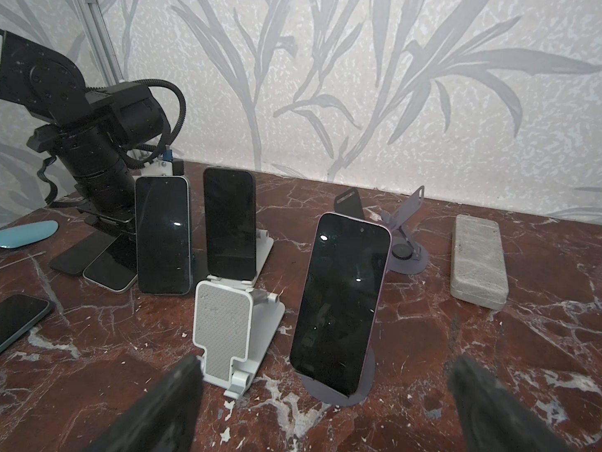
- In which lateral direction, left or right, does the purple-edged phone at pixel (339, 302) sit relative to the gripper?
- Right
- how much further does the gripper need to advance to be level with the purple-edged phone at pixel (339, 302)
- 12.9 cm
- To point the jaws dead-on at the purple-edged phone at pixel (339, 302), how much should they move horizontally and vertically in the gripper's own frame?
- Right 1.2 cm, then down 9.8 cm
